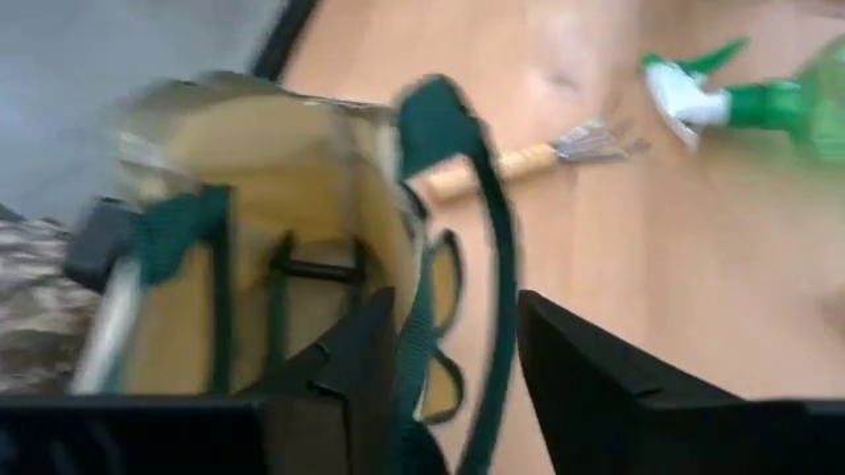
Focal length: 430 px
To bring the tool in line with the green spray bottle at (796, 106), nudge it right.
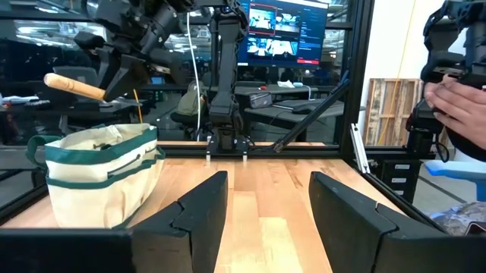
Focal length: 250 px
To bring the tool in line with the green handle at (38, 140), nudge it left.
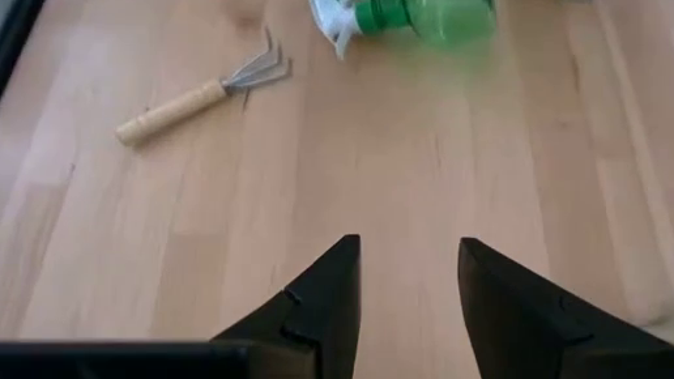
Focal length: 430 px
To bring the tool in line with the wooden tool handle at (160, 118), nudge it left.
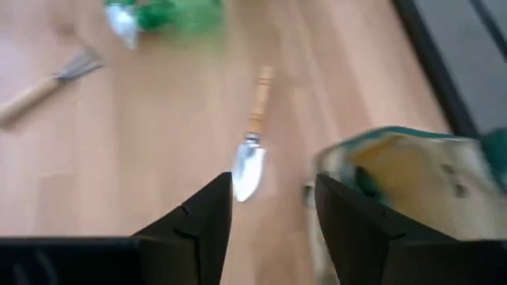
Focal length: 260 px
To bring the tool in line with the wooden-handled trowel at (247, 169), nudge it left.
